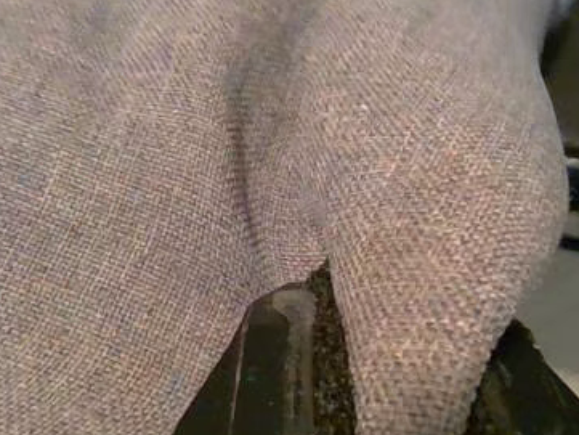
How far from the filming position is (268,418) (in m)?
0.063

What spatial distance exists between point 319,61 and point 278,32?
0.042 feet

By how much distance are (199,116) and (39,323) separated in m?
0.043

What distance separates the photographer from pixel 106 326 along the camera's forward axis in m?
0.094

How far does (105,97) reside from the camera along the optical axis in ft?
0.368

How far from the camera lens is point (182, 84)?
114mm

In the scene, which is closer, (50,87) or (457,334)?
(457,334)

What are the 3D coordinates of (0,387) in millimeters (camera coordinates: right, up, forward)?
(-38, -23, 85)

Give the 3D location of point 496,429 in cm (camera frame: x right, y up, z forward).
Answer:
(2.0, -2.1, 6.2)

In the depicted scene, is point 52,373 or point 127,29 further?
point 127,29

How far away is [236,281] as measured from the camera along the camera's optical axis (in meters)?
0.103

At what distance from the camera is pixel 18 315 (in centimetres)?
9.2

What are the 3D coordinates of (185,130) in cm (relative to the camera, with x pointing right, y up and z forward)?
(-1.8, 1.5, 11.1)

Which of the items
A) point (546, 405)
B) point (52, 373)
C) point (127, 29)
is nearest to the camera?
point (546, 405)

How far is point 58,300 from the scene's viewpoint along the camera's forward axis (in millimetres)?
94

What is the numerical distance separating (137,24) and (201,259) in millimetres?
48

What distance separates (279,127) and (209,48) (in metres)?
0.021

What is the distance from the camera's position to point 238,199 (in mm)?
108

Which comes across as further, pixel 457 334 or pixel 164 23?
pixel 164 23

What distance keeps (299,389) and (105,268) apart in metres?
0.045

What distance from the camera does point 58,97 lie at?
0.111m

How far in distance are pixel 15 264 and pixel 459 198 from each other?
0.064 meters

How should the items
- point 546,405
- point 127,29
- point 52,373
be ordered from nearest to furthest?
point 546,405 → point 52,373 → point 127,29
